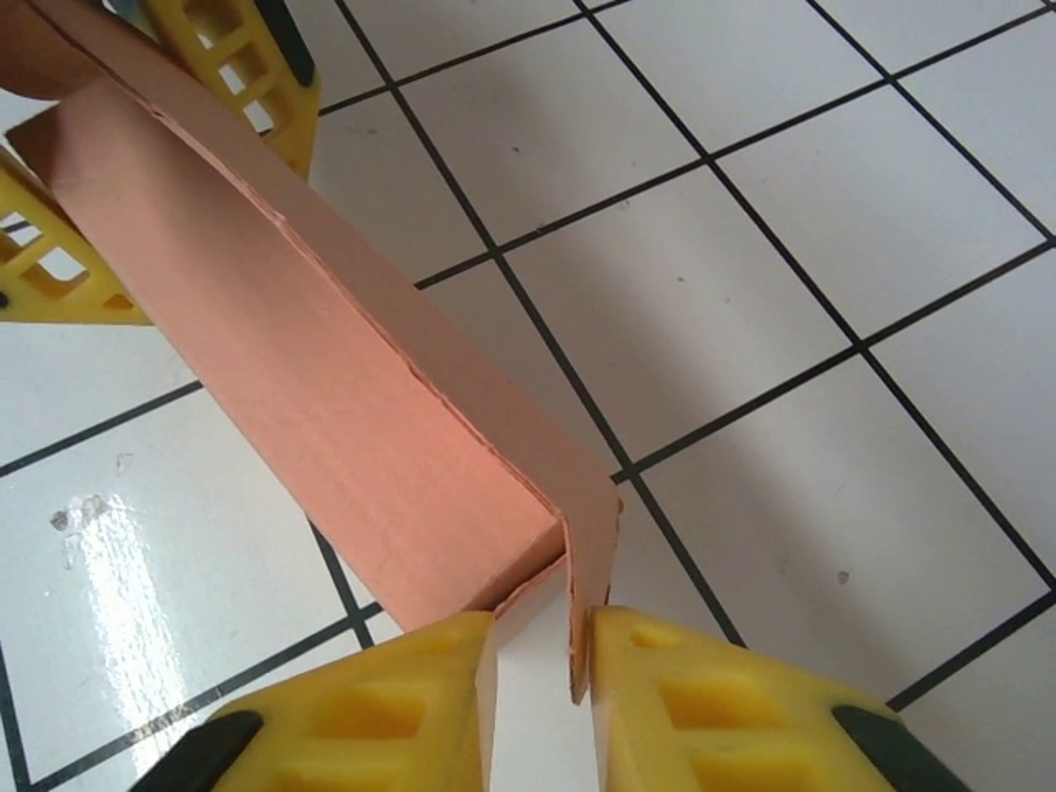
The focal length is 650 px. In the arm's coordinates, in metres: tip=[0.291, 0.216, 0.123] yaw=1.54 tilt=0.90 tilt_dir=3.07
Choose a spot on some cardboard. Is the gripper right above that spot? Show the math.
Cardboard: pixel (426, 466)
Spot straight below the gripper: (520, 676)
Gap right in the picture ≈ -0.019 m
Gap up in the picture ≈ 0.030 m
Picture right, in the arm's axes = (cos(yaw), sin(yaw)) = (cos(1.54), sin(1.54)) = (0.031, 1.000)
Picture up, in the arm's axes = (-sin(yaw), cos(yaw)) = (-1.000, 0.031)
Move = gap right × picture right + gap up × picture up = -0.019 × (0.031, 1.000) + 0.030 × (-1.000, 0.031) = (-0.031, -0.018) m
Target = tip + move = (0.291, 0.216) + (-0.031, -0.018) = (0.260, 0.198) m
Length of the move = √((-0.031)² + (-0.018)²) = 0.036 m
Lined up (within 0.02 m)? 0.036 ≥ 0.02, so no
